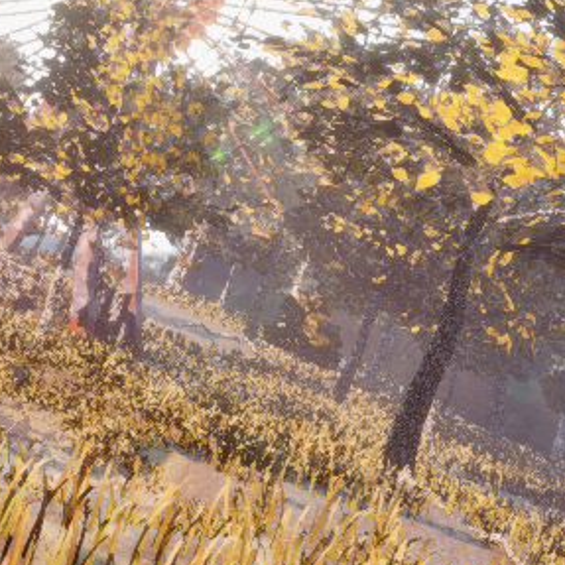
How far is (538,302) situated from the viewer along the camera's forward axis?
6114cm

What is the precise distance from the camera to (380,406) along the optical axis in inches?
2749

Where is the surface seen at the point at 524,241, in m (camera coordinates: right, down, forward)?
(11.83, -2.53, 35.15)

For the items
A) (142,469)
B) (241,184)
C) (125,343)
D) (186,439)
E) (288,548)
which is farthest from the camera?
(241,184)

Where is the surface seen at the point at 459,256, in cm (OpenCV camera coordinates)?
(745, -146, 3008)

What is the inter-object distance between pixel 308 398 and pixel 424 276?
15.4 metres

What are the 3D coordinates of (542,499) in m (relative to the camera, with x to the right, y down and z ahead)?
(17.70, 14.55, 54.12)

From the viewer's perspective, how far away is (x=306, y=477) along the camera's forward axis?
22128 mm

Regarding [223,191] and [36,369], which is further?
[223,191]

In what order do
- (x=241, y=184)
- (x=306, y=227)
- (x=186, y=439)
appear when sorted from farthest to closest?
(x=241, y=184)
(x=306, y=227)
(x=186, y=439)

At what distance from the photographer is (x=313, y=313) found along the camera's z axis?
57.6 meters

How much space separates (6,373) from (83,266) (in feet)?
47.7

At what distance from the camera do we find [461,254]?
98.4ft

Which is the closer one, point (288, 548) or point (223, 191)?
point (288, 548)

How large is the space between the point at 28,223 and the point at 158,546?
44.3m

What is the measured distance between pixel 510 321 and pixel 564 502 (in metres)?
12.0

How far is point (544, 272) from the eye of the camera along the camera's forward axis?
57182 mm

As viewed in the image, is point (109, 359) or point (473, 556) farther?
point (109, 359)

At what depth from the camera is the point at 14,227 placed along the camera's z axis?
49216 mm

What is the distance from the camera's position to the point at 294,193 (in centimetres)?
6643

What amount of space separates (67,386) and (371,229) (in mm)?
35717

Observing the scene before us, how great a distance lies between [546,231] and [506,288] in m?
24.4

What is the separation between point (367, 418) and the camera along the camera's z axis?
5654cm
